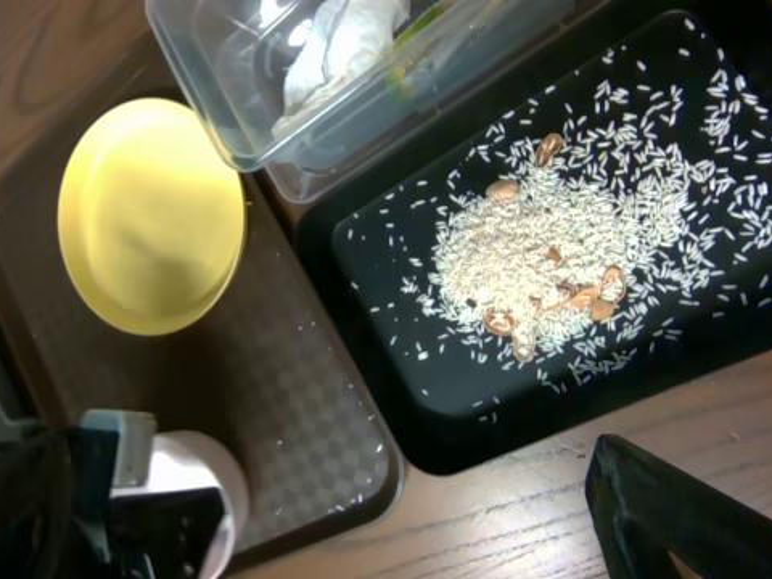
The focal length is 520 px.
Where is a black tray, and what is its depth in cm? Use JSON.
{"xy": [454, 431], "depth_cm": 34.6}
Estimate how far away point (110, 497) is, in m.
0.293
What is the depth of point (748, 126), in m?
0.271
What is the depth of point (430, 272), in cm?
34.4
